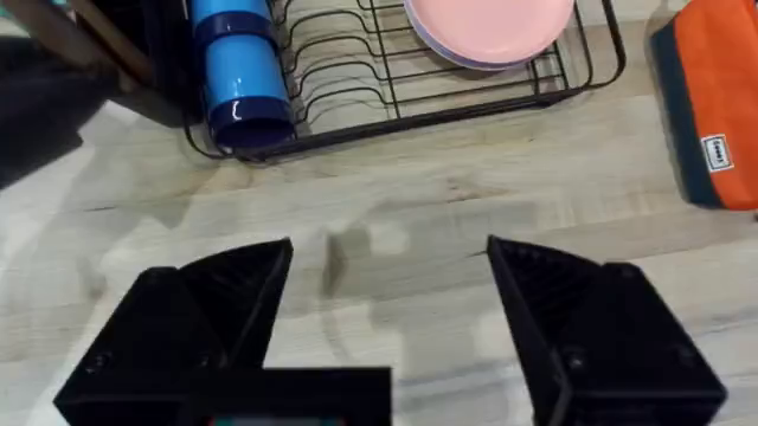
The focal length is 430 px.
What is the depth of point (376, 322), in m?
0.445
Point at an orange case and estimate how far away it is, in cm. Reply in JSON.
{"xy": [711, 108], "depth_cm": 44.4}
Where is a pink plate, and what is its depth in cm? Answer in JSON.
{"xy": [492, 25], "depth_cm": 44.6}
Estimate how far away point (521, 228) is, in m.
0.467
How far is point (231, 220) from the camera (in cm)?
44.6
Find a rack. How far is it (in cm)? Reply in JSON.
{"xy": [391, 95], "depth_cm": 47.3}
